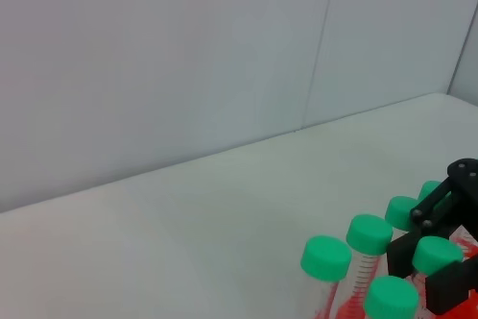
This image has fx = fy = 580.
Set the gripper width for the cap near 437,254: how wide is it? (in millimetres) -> 20mm
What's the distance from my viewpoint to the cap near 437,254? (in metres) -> 0.255m
